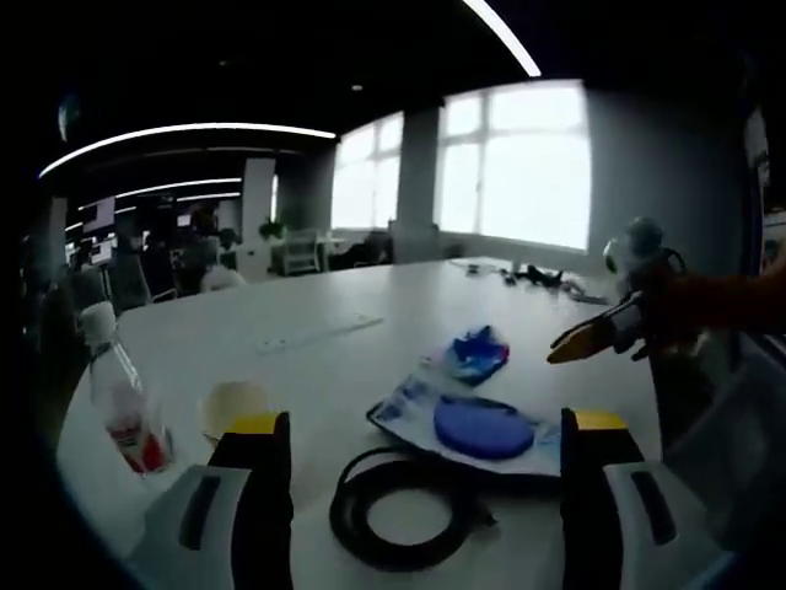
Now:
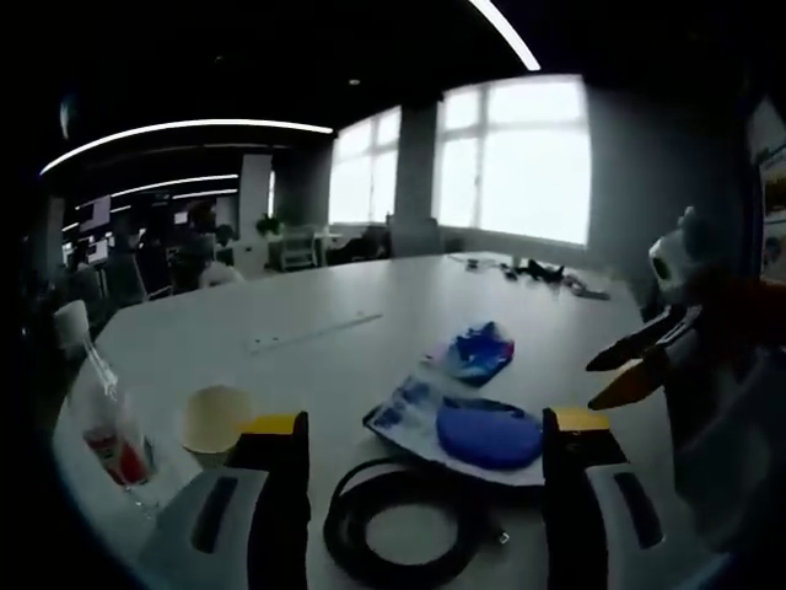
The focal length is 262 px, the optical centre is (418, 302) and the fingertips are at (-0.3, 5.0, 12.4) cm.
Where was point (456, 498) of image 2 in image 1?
[450, 484]
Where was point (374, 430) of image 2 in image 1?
[376, 423]
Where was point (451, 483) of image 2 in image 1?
[446, 471]
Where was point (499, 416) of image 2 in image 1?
[492, 412]
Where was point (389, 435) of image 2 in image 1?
[391, 428]
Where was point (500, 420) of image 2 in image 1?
[493, 416]
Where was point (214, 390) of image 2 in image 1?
[229, 386]
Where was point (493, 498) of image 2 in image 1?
[482, 484]
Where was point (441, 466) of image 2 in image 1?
[437, 456]
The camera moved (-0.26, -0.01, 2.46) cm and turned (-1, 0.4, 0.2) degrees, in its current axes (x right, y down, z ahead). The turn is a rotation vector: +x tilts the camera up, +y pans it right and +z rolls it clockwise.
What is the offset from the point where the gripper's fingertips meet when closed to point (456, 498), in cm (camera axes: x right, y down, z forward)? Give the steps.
In image 1: (450, 484)
Lens distortion: too large to triangulate
Estimated depth ~ 15.9 cm
Right of the camera ~ 2.9 cm
Down from the camera ~ 15.1 cm
From the fingertips = (right, down, depth) - fingertips = (2.9, 15.1, 15.9) - (-0.3, 5.0, 12.4) = (3.2, 10.1, 3.5) cm
Would the fingertips close on that exact spot? no
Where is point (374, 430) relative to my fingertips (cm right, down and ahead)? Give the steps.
In image 1: (376, 423)
Lens distortion: too large to triangulate
Estimated depth ~ 21.2 cm
Right of the camera ~ -3.9 cm
Down from the camera ~ 11.4 cm
From the fingertips = (right, down, depth) - fingertips = (-3.9, 11.4, 21.2) - (-0.3, 5.0, 12.4) = (-3.6, 6.4, 8.8) cm
Would the fingertips close on that exact spot? no
